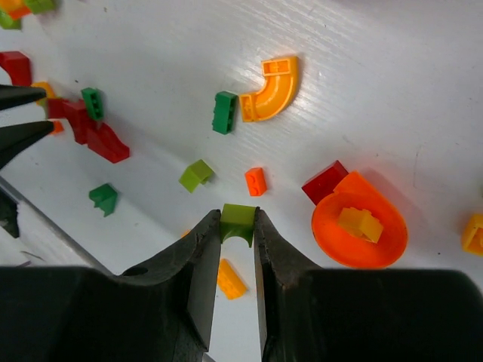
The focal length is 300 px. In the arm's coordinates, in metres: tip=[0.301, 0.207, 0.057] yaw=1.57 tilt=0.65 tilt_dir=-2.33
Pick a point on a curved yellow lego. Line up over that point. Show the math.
Curved yellow lego: at (259, 105)
Where the gripper would land: (236, 216)
Gap right in the image ≈ -0.009 m, ignoring height (the point only appears right of the landing spot because of the viewpoint)
Gap up in the image ≈ 0.047 m
Image right, in the arm's axes = (cos(yaw), sin(yaw)) = (cos(1.57), sin(1.57)) = (0.001, 1.000)
Image up, in the arm's axes = (-sin(yaw), cos(yaw)) = (-1.000, 0.001)
Move = gap right × image right + gap up × image up = -0.009 × (0.001, 1.000) + 0.047 × (-1.000, 0.001) = (-0.047, -0.009) m
Goal = tip + move = (0.301, 0.207) + (-0.047, -0.009) = (0.254, 0.198) m
Distance to move = √((-0.047)² + (-0.009)²) = 0.048 m
Lined up before the move (within 0.02 m)? 0.048 ≥ 0.02, so no
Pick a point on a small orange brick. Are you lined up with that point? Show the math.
Small orange brick: at (255, 177)
Where the gripper would land: (236, 216)
Gap right in the image ≈ -0.011 m, ignoring height (the point only appears right of the landing spot because of the viewpoint)
Gap up in the image ≈ 0.004 m
Image right, in the arm's axes = (cos(yaw), sin(yaw)) = (cos(1.57), sin(1.57)) = (0.001, 1.000)
Image up, in the arm's axes = (-sin(yaw), cos(yaw)) = (-1.000, 0.001)
Move = gap right × image right + gap up × image up = -0.011 × (0.001, 1.000) + 0.004 × (-1.000, 0.001) = (-0.004, -0.011) m
Goal = tip + move = (0.301, 0.207) + (-0.004, -0.011) = (0.297, 0.196) m
Distance to move = √((-0.004)² + (-0.011)²) = 0.012 m
Lined up (within 0.02 m)? 0.012 < 0.02, so yes
